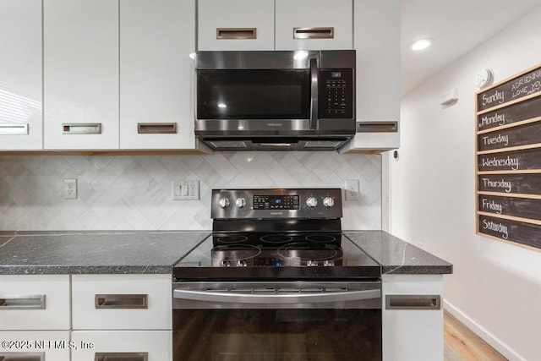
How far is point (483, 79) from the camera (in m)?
2.229
